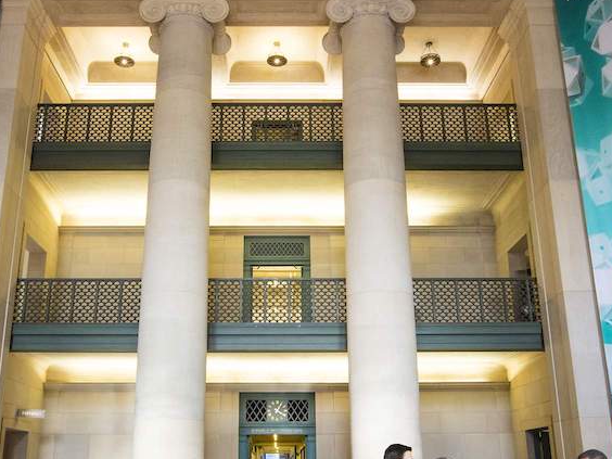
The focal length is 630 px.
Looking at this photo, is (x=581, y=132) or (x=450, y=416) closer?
(x=581, y=132)

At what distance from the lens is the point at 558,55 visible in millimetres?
13871

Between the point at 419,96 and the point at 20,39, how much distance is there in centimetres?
1023

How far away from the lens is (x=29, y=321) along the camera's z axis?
13.7 m

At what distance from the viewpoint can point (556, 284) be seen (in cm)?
1248

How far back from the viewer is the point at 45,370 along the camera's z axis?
49.2 ft

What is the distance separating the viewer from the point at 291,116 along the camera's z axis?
1596 cm

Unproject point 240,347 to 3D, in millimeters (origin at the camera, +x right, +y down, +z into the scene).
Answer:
(-1355, 2431, 12758)

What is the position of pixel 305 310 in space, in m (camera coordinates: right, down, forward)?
(-0.02, 1.85, 14.18)

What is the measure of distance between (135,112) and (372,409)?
8.86 m

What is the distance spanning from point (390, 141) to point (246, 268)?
221 inches

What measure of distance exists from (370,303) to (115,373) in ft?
23.4

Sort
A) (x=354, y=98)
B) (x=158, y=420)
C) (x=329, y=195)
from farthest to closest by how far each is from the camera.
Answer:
(x=329, y=195) → (x=354, y=98) → (x=158, y=420)

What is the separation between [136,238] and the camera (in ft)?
55.0

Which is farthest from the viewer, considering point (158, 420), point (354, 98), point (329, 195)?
point (329, 195)

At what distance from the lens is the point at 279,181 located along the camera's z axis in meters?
15.1

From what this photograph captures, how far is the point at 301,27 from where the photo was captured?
16.4 m

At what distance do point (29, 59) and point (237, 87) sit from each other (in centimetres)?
560

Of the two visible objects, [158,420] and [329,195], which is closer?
[158,420]

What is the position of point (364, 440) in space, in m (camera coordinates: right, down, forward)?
(1.04, 3.80, 11.23)

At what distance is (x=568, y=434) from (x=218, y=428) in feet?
25.8

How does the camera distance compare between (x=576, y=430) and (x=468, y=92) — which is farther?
(x=468, y=92)

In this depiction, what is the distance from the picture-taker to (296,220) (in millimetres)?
16940
